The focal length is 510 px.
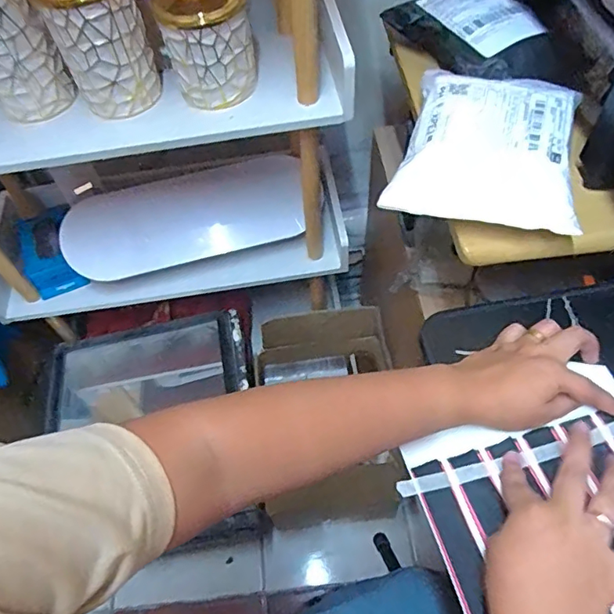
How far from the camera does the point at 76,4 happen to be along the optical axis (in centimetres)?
51.2

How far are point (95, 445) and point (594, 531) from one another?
321mm

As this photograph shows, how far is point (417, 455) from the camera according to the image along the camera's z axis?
0.427m

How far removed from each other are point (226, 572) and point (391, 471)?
1.261 ft

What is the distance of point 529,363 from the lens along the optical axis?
43.1 centimetres

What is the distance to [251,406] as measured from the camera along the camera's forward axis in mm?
349

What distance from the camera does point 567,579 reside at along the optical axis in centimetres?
32.6

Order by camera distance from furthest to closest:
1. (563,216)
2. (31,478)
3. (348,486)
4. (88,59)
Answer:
(348,486)
(88,59)
(563,216)
(31,478)

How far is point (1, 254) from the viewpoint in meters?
0.780

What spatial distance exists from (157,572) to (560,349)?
0.922m

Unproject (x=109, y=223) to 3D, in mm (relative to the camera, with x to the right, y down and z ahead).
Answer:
(-315, -133, 818)

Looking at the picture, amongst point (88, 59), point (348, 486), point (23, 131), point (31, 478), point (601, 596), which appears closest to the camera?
point (31, 478)

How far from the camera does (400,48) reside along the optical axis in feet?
2.179

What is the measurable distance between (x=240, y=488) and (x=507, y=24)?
570 millimetres

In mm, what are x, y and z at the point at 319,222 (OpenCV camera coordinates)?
(21, -139, 837)

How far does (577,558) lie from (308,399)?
0.201m

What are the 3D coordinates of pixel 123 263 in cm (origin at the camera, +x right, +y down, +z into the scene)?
(-29.3, -6.9, 81.8)

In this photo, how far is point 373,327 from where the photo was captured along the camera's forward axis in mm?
946

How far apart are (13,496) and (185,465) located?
3.68 inches

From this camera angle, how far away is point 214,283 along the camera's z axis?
2.855 feet

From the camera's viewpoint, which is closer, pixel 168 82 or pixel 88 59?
pixel 88 59

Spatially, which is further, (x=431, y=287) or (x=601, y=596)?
(x=431, y=287)

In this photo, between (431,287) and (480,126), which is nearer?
(480,126)
